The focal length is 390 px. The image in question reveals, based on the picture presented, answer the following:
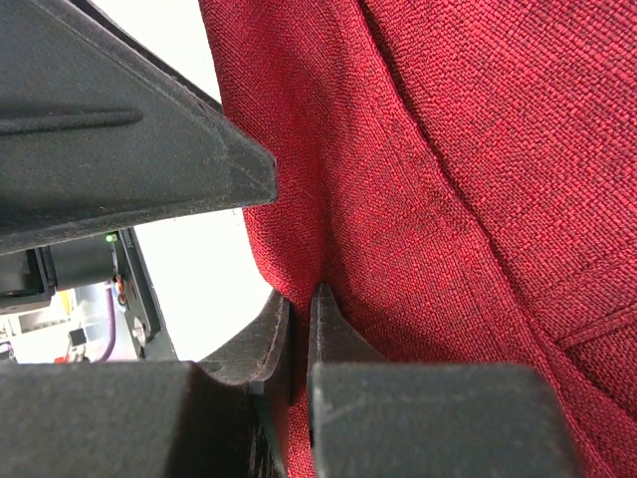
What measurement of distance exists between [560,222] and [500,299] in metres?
0.023

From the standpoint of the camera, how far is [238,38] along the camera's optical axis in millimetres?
111

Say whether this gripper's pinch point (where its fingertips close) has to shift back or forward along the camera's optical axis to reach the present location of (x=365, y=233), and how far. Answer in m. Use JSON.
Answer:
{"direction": "back", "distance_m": 0.026}

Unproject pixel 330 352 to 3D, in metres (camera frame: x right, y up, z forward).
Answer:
(0.002, -0.023, 0.083)

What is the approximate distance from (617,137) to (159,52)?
245 millimetres

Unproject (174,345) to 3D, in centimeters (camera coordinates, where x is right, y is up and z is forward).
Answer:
(-12.4, -8.8, 32.8)

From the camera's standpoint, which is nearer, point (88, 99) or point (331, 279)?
point (88, 99)

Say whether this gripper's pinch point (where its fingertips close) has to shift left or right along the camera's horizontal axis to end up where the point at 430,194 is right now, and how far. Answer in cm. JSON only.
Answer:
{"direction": "right", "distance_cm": 3.6}

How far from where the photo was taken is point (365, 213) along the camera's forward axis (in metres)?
0.121

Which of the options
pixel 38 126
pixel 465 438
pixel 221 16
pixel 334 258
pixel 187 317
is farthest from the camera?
pixel 187 317

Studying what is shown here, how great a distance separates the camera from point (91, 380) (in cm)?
3.3

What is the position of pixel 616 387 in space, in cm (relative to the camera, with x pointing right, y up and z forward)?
(6.4, -3.2, 8.4)

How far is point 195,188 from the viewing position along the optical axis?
0.308ft

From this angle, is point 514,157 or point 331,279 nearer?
point 514,157

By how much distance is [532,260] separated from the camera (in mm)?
94

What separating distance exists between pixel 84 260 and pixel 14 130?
32.8 cm

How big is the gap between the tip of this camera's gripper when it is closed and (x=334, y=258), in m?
0.023

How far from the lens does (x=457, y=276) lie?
10.5 centimetres

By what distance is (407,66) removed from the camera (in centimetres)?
10.9

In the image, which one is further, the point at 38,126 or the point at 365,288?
the point at 365,288

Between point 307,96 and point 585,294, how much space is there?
0.092 m

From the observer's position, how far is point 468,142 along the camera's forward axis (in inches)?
3.94

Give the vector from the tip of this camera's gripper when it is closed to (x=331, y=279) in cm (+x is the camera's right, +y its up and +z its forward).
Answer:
(1.0, 0.6, -1.4)

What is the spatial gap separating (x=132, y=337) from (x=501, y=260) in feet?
1.402

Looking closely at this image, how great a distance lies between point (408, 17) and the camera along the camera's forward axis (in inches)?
4.17

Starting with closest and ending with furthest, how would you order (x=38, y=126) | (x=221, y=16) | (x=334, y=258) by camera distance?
(x=38, y=126), (x=221, y=16), (x=334, y=258)

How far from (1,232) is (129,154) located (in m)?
0.030
